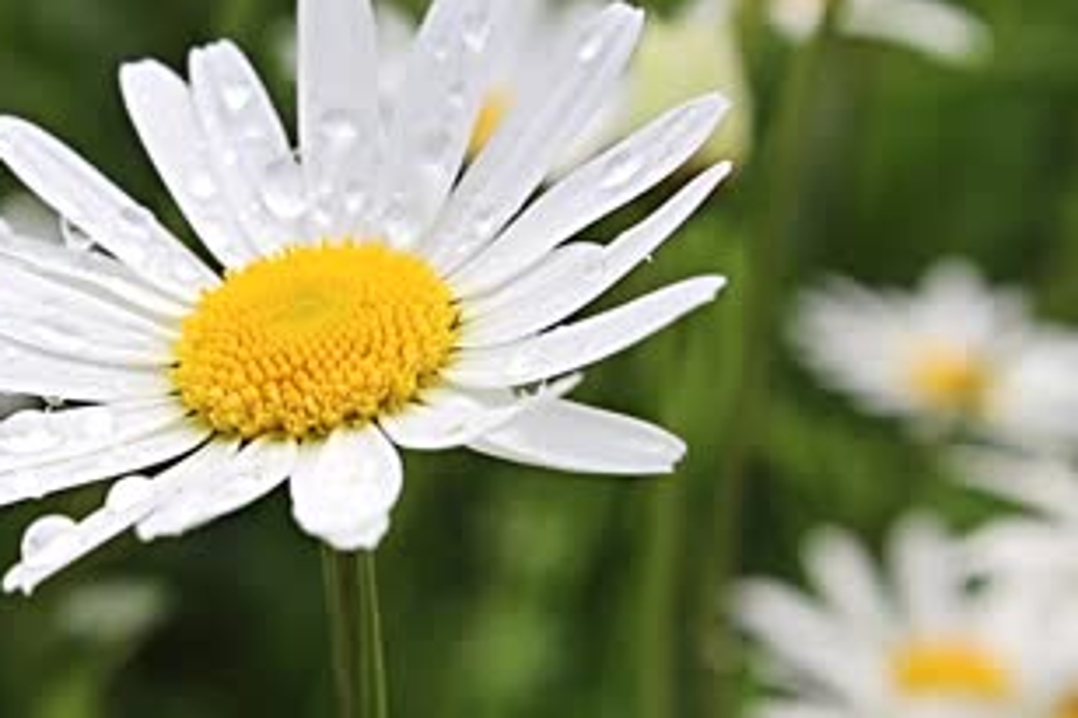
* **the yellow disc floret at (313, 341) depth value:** 23.6 cm
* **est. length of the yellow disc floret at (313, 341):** 1.5 cm
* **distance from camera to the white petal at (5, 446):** 22.7 cm
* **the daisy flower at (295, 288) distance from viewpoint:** 24.4 cm
